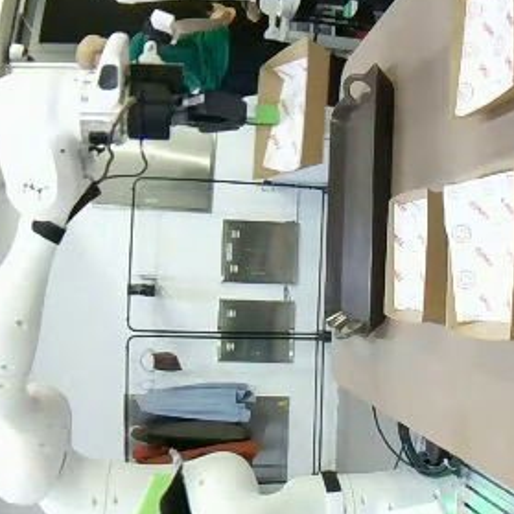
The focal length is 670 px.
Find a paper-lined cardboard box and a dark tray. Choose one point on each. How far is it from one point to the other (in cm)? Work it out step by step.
Paper-lined cardboard box: at (417, 240), depth ≈ 74.6 cm
Dark tray: at (350, 212), depth ≈ 109.0 cm
Offset across the image ≈ 10.6 cm
Depth offset = 109.0 - 74.6 = 34.4 cm
Straight-line distance = √(offset across the image² + depth offset²) = √(10.6² + 34.4²) = 36.0 cm
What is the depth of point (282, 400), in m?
4.294
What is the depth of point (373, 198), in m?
0.907
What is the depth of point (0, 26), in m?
3.499
